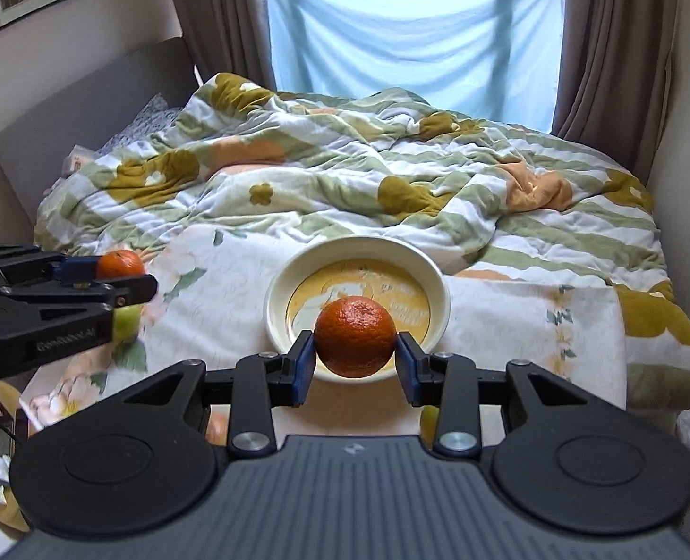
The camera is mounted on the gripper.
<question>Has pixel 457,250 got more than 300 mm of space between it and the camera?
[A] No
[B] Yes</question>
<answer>[B] Yes</answer>
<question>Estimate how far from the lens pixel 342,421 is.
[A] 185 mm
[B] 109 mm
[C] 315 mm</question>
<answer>[C] 315 mm</answer>
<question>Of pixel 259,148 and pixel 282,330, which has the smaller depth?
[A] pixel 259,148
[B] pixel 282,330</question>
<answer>[B] pixel 282,330</answer>
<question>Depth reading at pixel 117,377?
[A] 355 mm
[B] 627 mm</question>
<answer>[A] 355 mm</answer>
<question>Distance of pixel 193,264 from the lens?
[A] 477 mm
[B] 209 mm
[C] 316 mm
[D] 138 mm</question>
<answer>[A] 477 mm</answer>
